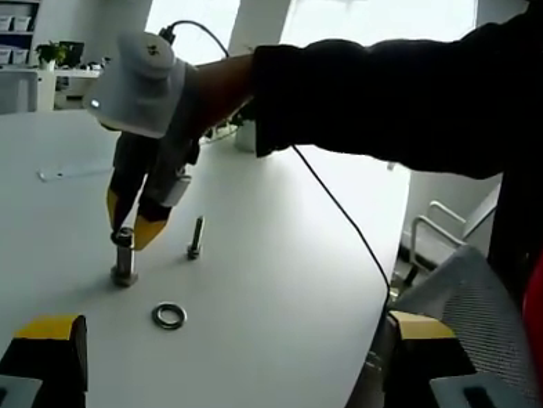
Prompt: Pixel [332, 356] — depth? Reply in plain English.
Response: The z-distance from the camera to pixel [332, 356] is 30.4 centimeters.

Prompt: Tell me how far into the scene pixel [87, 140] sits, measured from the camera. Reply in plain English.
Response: Seen from the camera, pixel [87, 140] lies at a depth of 67.0 centimeters.

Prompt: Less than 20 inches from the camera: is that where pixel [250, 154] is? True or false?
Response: False.

